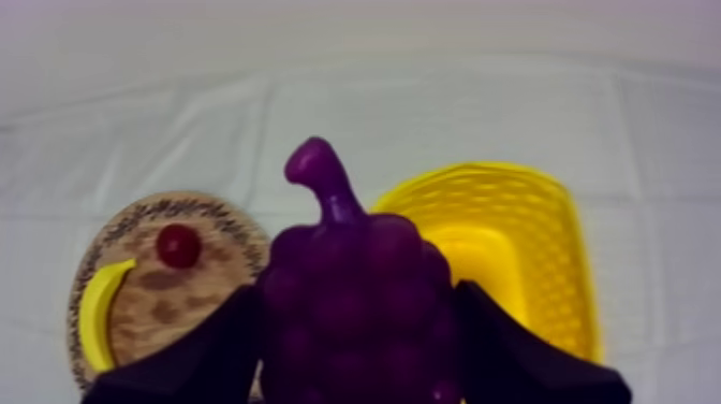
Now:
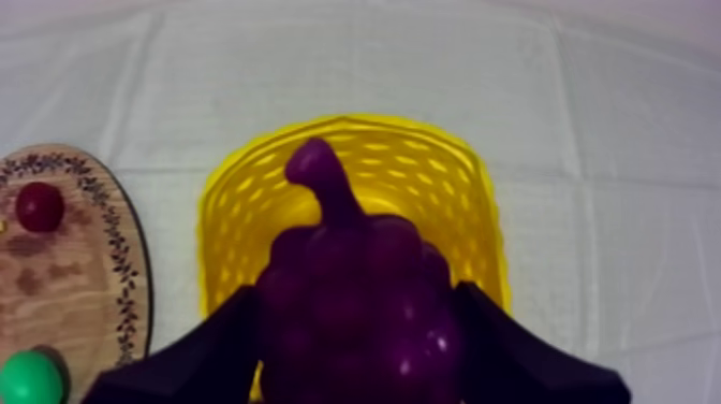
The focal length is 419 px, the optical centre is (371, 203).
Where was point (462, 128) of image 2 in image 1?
[546, 167]
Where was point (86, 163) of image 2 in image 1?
[223, 207]
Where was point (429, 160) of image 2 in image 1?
[528, 195]
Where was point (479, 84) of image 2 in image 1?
[555, 128]
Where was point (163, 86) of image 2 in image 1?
[288, 140]
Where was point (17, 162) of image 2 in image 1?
[148, 207]
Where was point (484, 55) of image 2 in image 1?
[557, 103]
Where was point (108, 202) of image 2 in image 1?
[249, 241]
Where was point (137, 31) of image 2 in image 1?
[254, 91]
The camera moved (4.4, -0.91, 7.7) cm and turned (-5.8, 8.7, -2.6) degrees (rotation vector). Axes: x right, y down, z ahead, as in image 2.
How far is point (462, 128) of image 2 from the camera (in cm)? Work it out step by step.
Same point in image 1: (546, 167)
Lens distortion: too large to triangulate
Estimated depth ≈ 37.1 cm
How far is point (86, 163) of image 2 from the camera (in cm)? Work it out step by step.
Same point in image 1: (223, 207)
Lens distortion: too large to triangulate
Estimated depth ≈ 32.5 cm
